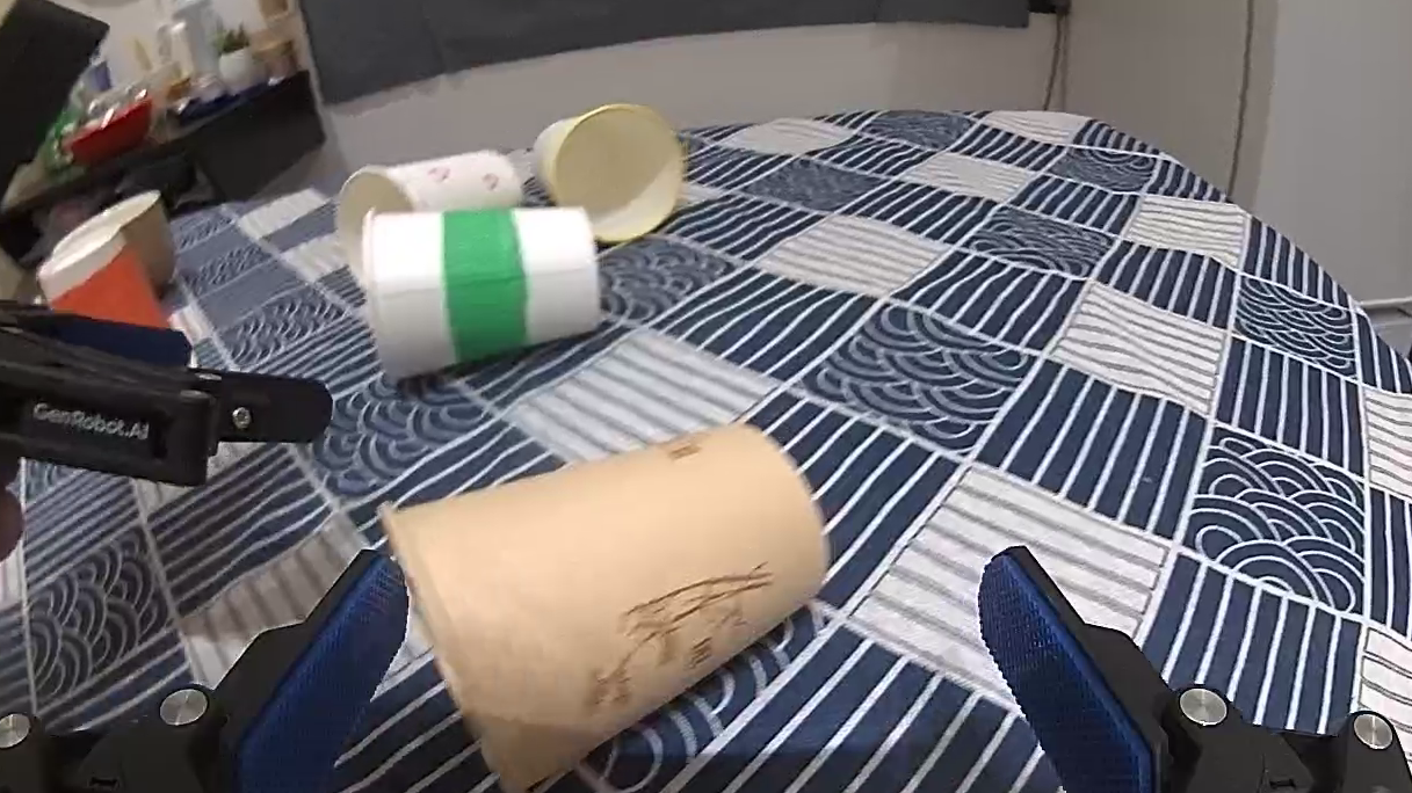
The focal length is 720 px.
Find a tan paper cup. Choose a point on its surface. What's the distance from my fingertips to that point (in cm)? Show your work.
Where the fingertips would meet: pixel (688, 554), depth: about 12.9 cm
Tan paper cup: pixel (612, 162), depth: about 37.8 cm
Forward = object depth - fingertip depth = 37.8 - 12.9 = 24.9 cm
Right of the fingertips: about -3.9 cm
Down from the fingertips: about -14.2 cm
Total distance = sqrt(forward^2 + right^2 + down^2) = sqrt(24.9^2 + (-3.9)^2 + (-14.2)^2) = 28.9 cm
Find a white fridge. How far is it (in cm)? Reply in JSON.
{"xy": [1204, 31], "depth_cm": 58.9}
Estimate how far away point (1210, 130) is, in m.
0.623
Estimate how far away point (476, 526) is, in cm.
13.0
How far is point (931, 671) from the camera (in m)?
0.157
